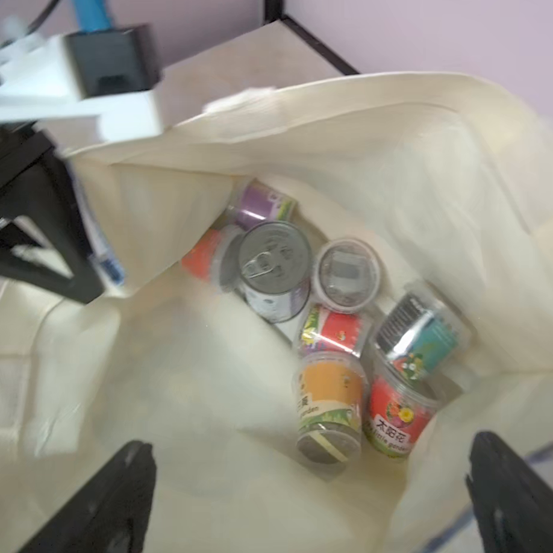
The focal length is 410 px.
How wide is the can seen at (276, 247) from the gripper's point of view?
A) 0.069m
B) 0.099m
C) 0.143m
D) 0.048m
A
How far away does the can seen at (276, 247) sit from the point where this was shot?
A) 0.585m
B) 0.409m
B
